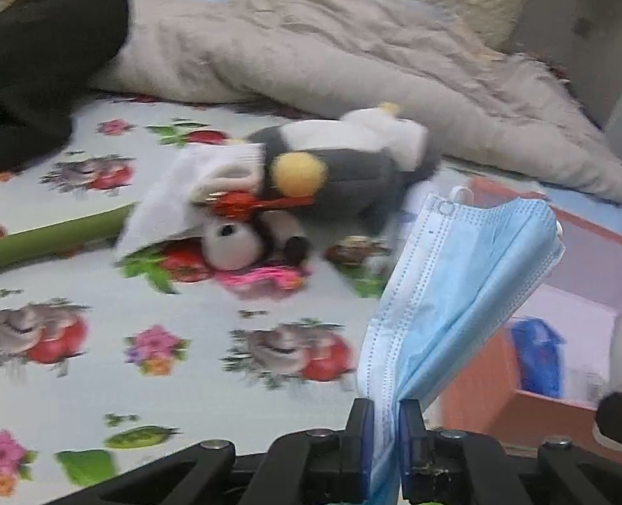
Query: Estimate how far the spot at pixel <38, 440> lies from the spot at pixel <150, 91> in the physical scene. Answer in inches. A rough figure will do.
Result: 24 inches
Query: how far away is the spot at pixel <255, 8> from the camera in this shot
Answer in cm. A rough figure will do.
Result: 119 centimetres
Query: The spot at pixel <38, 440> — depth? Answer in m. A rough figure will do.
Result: 0.31 metres
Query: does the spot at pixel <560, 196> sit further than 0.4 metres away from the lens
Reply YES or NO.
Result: YES
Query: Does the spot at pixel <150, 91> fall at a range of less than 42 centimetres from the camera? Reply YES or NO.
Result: NO
